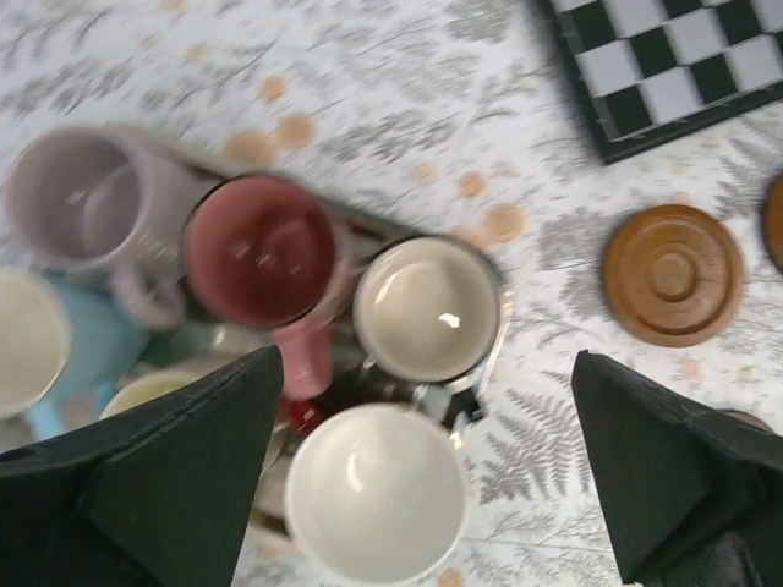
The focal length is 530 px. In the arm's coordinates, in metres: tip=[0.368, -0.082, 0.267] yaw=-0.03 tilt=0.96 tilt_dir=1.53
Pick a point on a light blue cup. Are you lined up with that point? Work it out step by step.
Light blue cup: at (29, 341)
Going straight down, the gripper lands at: (425, 353)
Gap right in the picture ~ -0.229 m
Gap up in the picture ~ 0.006 m
Picture right, in the arm's axes = (cos(yaw), sin(yaw)) = (cos(-0.03), sin(-0.03)) = (1.000, -0.030)
Picture up, in the arm's axes = (-sin(yaw), cos(yaw)) = (0.030, 1.000)
Move = gap right * picture right + gap up * picture up = -0.229 * (1.000, -0.030) + 0.006 * (0.030, 1.000) = (-0.229, 0.013) m
Goal = tip + move = (0.368, -0.082) + (-0.229, 0.013) = (0.139, -0.069) m
Distance to move = sqrt((-0.229)**2 + 0.013**2) = 0.229 m
Lined up (within 0.02 m)? 0.229 >= 0.02, so no
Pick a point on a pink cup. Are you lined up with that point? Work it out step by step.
Pink cup: at (268, 250)
Going straight down, the gripper lands at: (425, 353)
Gap right in the picture ~ -0.102 m
Gap up in the picture ~ 0.067 m
Picture right, in the arm's axes = (cos(yaw), sin(yaw)) = (cos(-0.03), sin(-0.03)) = (1.000, -0.030)
Picture up, in the arm's axes = (-sin(yaw), cos(yaw)) = (0.030, 1.000)
Move = gap right * picture right + gap up * picture up = -0.102 * (1.000, -0.030) + 0.067 * (0.030, 1.000) = (-0.100, 0.070) m
Goal = tip + move = (0.368, -0.082) + (-0.100, 0.070) = (0.268, -0.012) m
Distance to move = sqrt((-0.100)**2 + 0.070**2) = 0.122 m
Lined up (within 0.02 m)? 0.122 >= 0.02, so no
